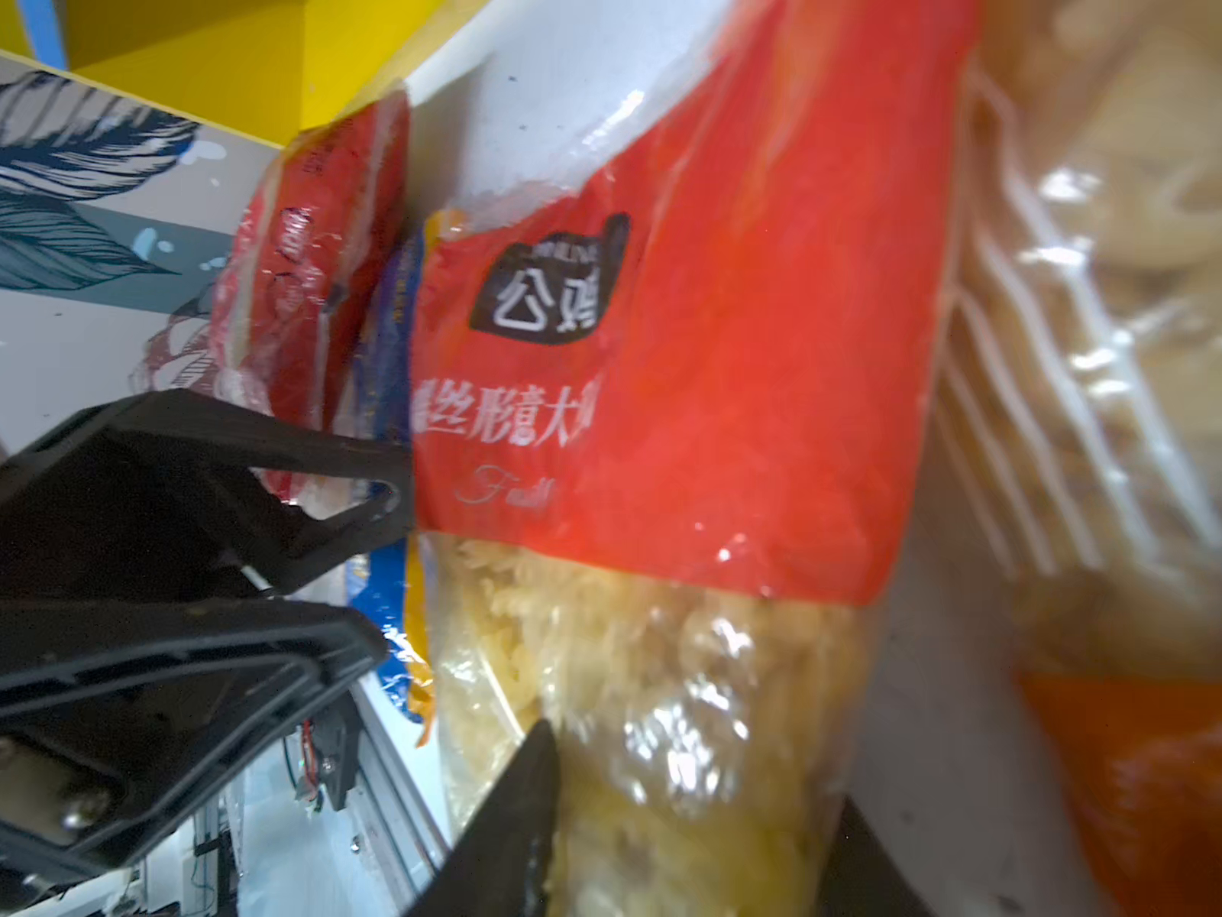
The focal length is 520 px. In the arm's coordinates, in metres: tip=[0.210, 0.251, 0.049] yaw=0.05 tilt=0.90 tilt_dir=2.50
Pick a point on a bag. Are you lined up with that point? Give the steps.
Bag: at (673, 345)
Spot straight below the gripper: (669, 746)
Offset right in the picture ≈ 0.015 m
Offset up in the picture ≈ 0.064 m
Picture right, in the arm's axes = (cos(yaw), sin(yaw)) = (cos(0.05), sin(0.05)) = (0.999, 0.050)
Picture up, in the arm's axes = (-sin(yaw), cos(yaw)) = (-0.050, 0.999)
Move = offset right × picture right + offset up × picture up = 0.015 × (0.999, 0.050) + 0.064 × (-0.050, 0.999) = (0.012, 0.065) m
Goal = tip + move = (0.210, 0.251) + (0.012, 0.065) = (0.222, 0.316) m
Distance to move = √(0.012² + 0.065²) = 0.066 m
Lined up (within 0.02 m)? 0.066 ≥ 0.02, so no
